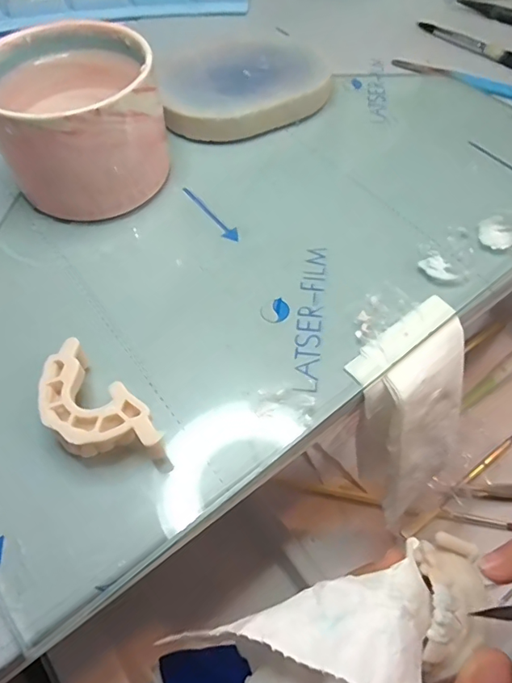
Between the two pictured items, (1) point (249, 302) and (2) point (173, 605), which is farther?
(2) point (173, 605)

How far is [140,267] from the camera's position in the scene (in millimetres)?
233

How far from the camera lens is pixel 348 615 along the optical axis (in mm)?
155

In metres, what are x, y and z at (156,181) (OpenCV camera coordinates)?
(-0.051, -0.082, 0.248)

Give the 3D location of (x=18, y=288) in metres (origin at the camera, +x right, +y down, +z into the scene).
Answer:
(-0.110, -0.024, 0.225)

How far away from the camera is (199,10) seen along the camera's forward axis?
366 millimetres

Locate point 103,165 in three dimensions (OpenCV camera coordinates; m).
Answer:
(-0.069, -0.080, 0.220)

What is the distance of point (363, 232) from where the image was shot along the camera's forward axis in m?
0.240

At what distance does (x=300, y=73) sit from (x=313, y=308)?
168 millimetres

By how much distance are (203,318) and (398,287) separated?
0.289 ft

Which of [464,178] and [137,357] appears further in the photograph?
[464,178]

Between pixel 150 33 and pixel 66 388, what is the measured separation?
11.68 inches

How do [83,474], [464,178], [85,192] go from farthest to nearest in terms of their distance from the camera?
1. [464,178]
2. [85,192]
3. [83,474]

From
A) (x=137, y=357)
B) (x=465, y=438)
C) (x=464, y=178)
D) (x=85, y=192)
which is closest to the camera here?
(x=137, y=357)

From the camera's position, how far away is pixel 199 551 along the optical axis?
316 millimetres

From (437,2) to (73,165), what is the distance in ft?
1.078

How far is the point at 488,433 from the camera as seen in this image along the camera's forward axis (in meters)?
0.365

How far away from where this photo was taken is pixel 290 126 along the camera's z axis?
28.6 cm

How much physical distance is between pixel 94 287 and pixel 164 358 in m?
0.053

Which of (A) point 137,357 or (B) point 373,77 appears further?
(B) point 373,77

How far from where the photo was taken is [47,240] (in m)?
0.241

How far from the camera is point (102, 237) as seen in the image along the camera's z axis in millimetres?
242

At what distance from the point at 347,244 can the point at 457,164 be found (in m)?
0.090
